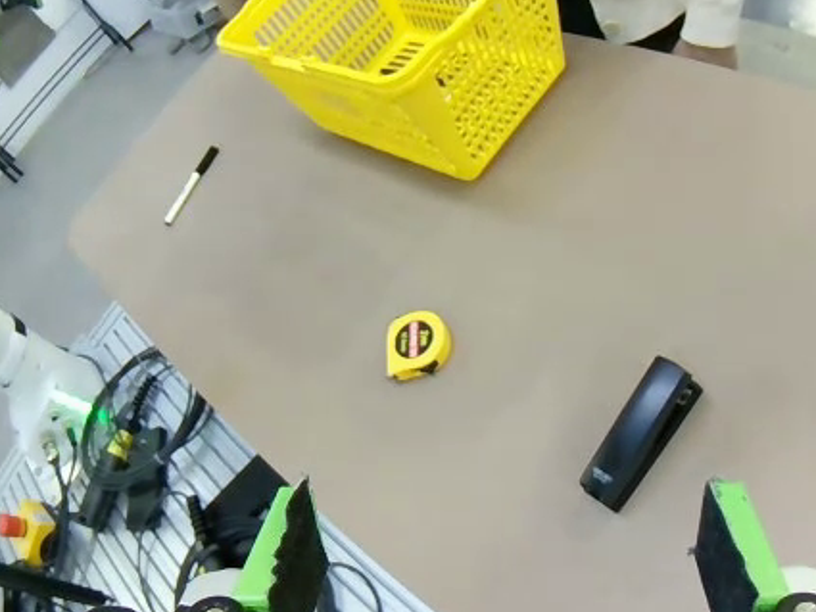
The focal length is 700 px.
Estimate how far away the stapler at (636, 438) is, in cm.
50.5
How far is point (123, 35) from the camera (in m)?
3.751
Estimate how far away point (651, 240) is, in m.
0.621
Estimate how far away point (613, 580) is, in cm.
47.9
